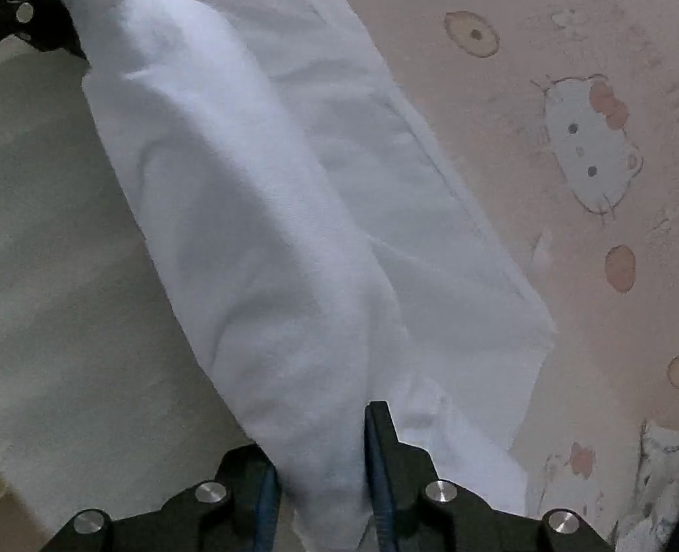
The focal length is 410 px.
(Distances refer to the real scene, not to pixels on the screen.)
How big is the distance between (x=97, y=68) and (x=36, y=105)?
80mm

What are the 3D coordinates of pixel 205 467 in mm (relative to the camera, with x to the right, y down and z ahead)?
(-47, 66, 126)

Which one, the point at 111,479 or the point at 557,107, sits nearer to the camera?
the point at 111,479

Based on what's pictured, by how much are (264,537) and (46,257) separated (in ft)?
0.380

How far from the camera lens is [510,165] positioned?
0.367 meters

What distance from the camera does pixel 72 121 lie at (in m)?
0.137

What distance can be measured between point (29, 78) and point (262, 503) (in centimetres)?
19.6

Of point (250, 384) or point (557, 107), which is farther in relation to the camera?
point (557, 107)

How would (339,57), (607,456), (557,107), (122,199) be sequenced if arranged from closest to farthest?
(122,199)
(339,57)
(607,456)
(557,107)

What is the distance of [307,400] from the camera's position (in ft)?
0.308

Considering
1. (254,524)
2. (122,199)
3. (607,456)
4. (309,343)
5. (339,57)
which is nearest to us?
(254,524)

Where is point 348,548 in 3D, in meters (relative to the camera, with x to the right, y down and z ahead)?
(0.003, 0.072, 0.091)

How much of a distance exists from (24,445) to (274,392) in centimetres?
8.9

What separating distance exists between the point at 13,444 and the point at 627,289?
62.0 cm

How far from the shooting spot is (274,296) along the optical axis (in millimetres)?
94

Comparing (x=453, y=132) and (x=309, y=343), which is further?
(x=453, y=132)

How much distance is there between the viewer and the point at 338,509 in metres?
0.092

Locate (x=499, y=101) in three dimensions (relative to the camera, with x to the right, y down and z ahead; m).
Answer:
(0.174, -0.193, 0.392)

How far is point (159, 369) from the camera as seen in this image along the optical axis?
130 millimetres

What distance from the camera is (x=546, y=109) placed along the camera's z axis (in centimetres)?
41.6

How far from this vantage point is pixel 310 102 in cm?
20.0

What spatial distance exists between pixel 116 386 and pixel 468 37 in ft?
1.521

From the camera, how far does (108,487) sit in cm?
10.4
